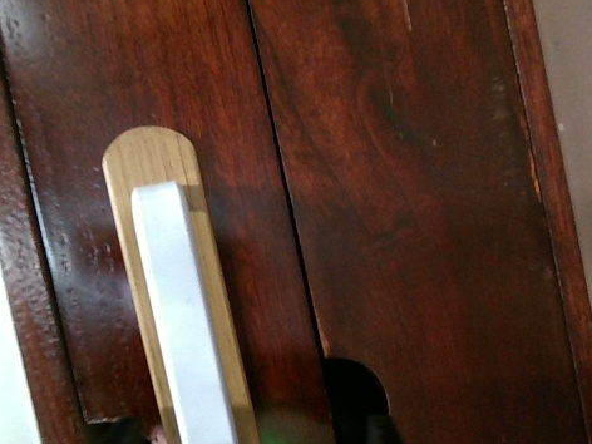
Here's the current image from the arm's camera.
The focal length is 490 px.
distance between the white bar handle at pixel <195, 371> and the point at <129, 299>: 4.2 cm
